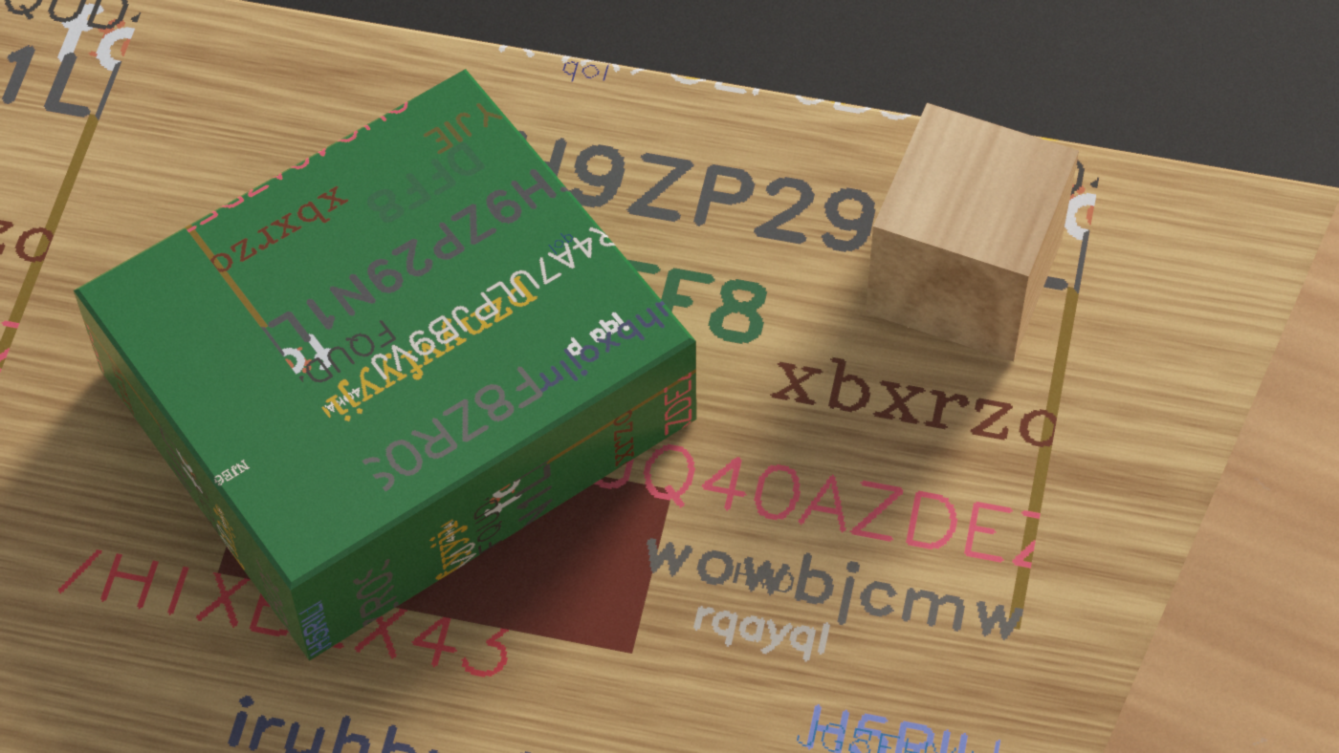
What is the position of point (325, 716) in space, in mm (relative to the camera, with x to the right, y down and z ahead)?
(-58, 58, 497)

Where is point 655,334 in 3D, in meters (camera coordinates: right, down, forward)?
(-0.002, -0.007, 0.502)

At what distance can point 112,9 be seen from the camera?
1.888 ft

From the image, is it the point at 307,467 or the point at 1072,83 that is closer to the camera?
the point at 307,467

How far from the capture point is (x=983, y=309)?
0.522 m

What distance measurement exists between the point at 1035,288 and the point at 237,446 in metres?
0.145

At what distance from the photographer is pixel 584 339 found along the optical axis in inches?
19.76

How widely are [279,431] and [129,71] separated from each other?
108 millimetres

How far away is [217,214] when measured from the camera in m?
0.516

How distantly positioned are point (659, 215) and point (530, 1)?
1.137 m

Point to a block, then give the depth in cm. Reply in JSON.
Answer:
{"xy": [970, 231], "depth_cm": 51.2}

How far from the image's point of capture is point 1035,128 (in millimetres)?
1620

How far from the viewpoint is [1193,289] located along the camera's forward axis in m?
0.540

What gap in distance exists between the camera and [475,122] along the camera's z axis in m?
0.526

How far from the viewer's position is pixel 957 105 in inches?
64.13

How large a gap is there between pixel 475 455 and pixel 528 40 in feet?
3.881

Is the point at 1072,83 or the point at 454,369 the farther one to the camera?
the point at 1072,83

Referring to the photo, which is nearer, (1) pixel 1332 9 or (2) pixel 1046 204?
(2) pixel 1046 204
